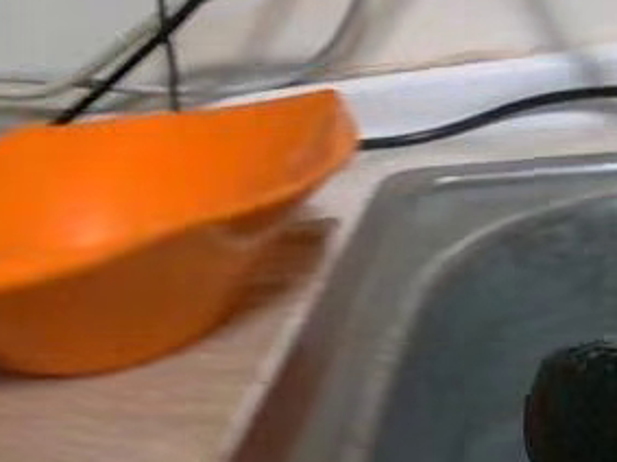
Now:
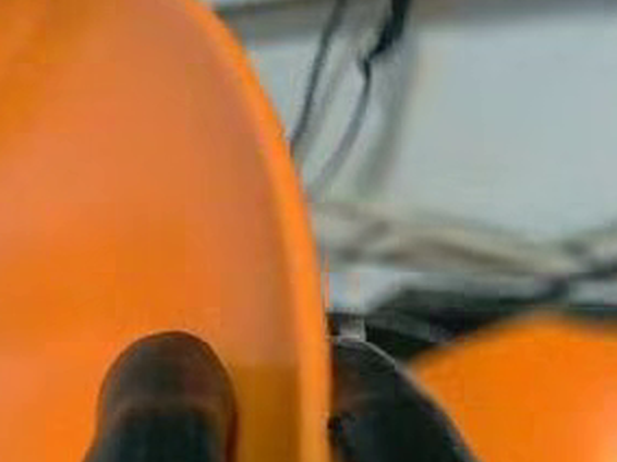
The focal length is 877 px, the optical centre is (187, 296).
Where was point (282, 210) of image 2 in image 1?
moved
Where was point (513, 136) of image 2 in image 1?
out of view
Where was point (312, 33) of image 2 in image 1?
out of view
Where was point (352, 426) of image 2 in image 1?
on the gripper
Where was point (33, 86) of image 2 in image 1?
out of view
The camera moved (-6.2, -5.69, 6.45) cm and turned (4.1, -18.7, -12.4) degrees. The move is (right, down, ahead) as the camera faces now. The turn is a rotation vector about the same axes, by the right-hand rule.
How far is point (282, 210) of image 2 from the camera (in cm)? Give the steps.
Match in image 1: it moved, so can't triangulate
Depth by eye ≈ 9.1 cm
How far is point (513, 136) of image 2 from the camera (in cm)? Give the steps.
Match in image 1: out of view, so can't triangulate
Depth by eye ≈ 46.2 cm
